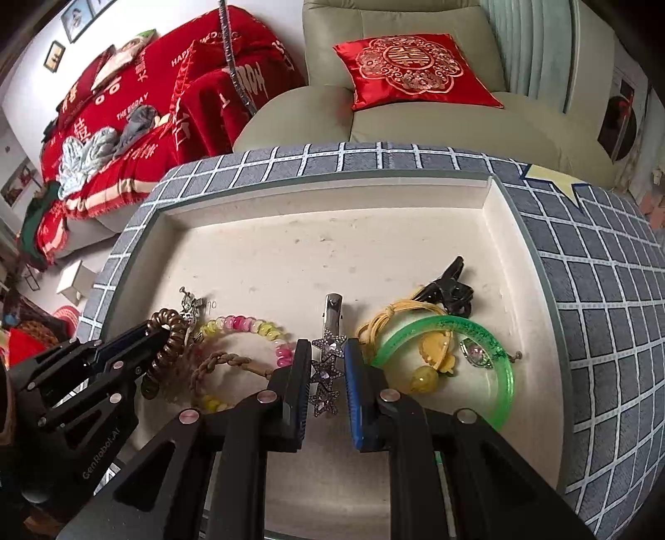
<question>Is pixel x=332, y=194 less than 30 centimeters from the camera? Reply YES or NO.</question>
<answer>YES</answer>
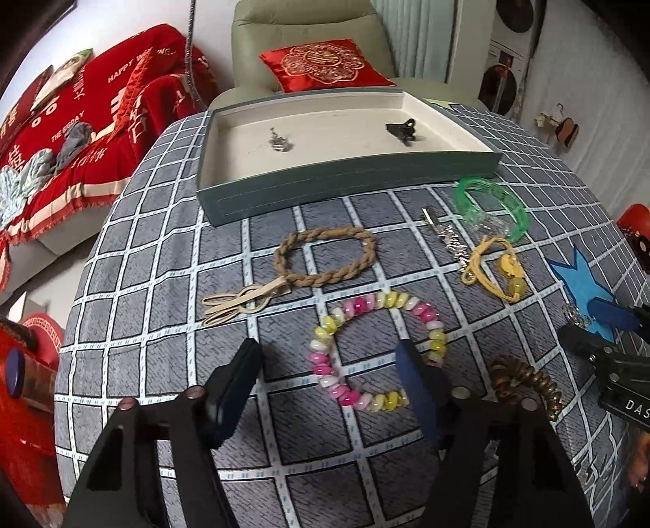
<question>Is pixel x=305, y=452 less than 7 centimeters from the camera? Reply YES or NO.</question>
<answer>NO</answer>
